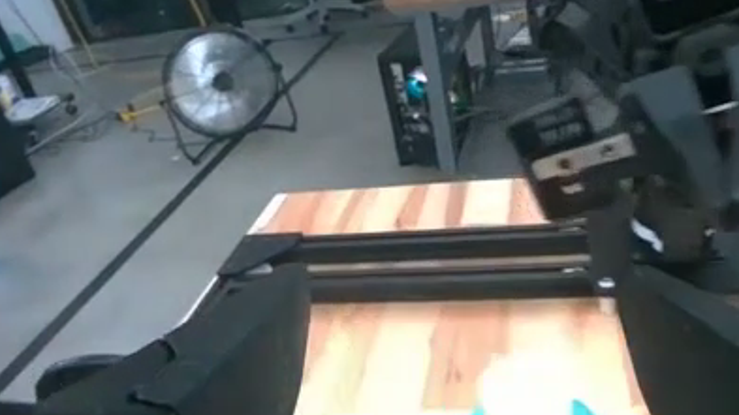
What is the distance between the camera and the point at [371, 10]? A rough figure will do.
roughly 5.1 m
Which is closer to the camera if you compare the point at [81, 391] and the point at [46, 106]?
the point at [81, 391]
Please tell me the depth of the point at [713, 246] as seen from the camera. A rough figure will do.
roughly 0.4 m
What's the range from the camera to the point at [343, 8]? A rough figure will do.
roughly 5.0 m
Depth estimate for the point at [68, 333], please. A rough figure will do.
roughly 2.1 m
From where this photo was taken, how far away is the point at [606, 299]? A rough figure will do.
roughly 0.4 m
